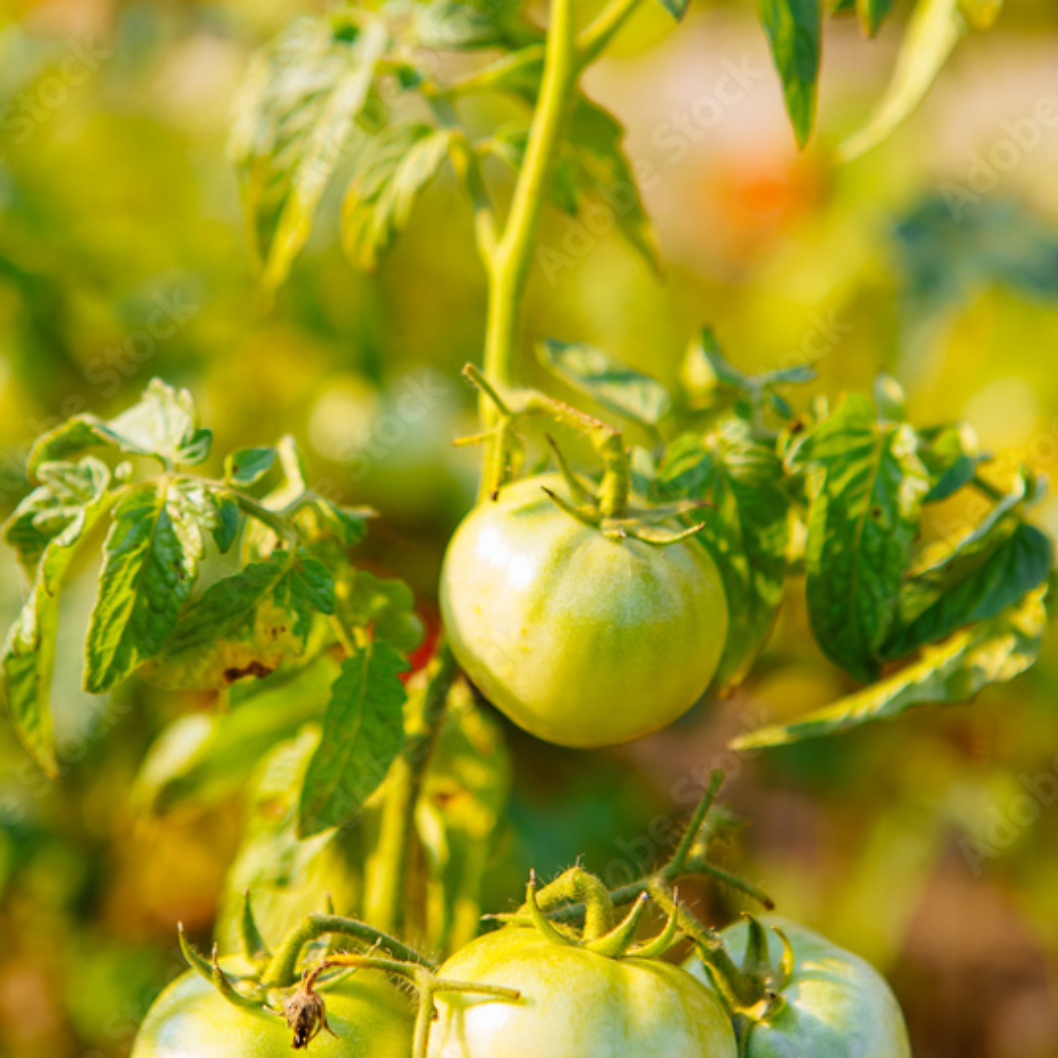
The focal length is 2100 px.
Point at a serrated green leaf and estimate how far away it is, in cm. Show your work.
Position in the image: (926, 676)
Opposite edges: (737, 751), (1045, 625)
Apparent span = √((1045 − 737)² + (751 − 625)²) = 333 px
Physical span ≈ 7.7 cm
Depth = focal length × physical span ÷ apparent span = 2100 × 7.7 ÷ 333 = 48.6 cm
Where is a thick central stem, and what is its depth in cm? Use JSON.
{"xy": [560, 28], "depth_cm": 49.1}
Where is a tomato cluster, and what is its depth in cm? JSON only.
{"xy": [532, 991], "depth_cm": 40.1}
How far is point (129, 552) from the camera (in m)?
0.43
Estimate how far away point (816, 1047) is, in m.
0.43
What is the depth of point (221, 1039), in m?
0.42
